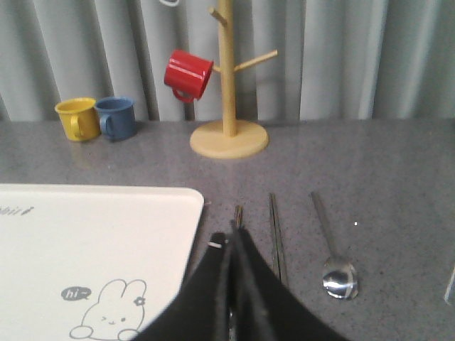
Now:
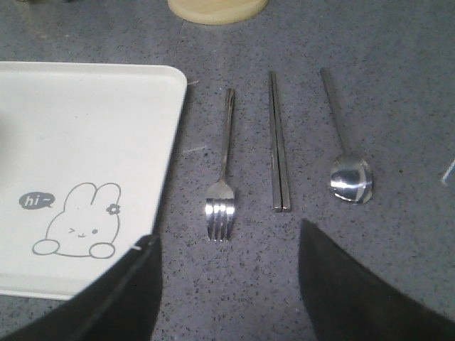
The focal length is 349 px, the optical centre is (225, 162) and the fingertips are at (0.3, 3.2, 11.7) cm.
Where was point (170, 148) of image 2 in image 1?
[189, 252]
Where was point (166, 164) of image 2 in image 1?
[185, 264]
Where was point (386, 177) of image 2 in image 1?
[369, 278]
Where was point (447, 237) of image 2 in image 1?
[424, 328]
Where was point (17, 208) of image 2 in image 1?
[59, 299]
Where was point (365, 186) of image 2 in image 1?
[352, 285]
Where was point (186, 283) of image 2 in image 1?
out of view
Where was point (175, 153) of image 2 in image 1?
[193, 255]
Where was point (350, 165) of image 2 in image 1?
[339, 267]
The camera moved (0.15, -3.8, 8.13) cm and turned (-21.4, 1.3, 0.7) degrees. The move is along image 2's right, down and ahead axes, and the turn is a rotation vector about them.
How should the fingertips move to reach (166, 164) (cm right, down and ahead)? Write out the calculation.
In image 1: (185, 264)
Lens distortion: small
Corrected for the turn = (185, 264) rotated by (21.4, -1.3, -0.7) degrees = (179, 131)
Parallax in y = 131 - 164 = -33 px
Pixels from centre = 131 - 162 = -31 px
Depth = (focal length × move down - pixels from centre × move ahead) / parallax = (349 × (-3.8) - (-31) × 8.13) / (-33) = (-1326.2 - (-252.03)) / (-33) = -1074.17 / (-33) = 32.6 cm
Right of the camera = (x - centre x) × depth / focal length = (166 - 225) × 32.6 / 349 = -5.5 cm
Down from the camera = (y - centre y) × depth / focal length = (164 - 162) × 32.6 / 349 = 0.2 cm
Offset = (right, down, depth) - fingertips = (-5.5, 0.2, 32.6) - (0.3, 3.2, 11.7) = (-5.8, -3.0, 20.9) cm
Would the fingertips close on that exact spot? no
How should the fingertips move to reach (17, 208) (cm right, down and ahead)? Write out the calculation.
In image 1: (59, 299)
Lens distortion: small
Corrected for the turn = (59, 299) rotated by (21.4, -1.3, -0.7) degrees = (62, 165)
Parallax in x = 62 - 17 = 45 px
Pixels from centre = 62 - 225 = -163 px
Depth = (focal length × move right - pixels from centre × move ahead) / parallax = (349 × 0.15 - (-163) × 8.13) / 45 = (52.35 - (-1325.19)) / 45 = 1377.54 / 45 = 30.6 cm
Right of the camera ≈ -18.0 cm
Down from the camera ≈ 4.0 cm
Offset = (right, down, depth) - fingertips = (-18.0, 4.0, 30.6) - (0.3, 3.2, 11.7) = (-18.3, 0.8, 18.9) cm
Would the fingertips close on that exact spot? no
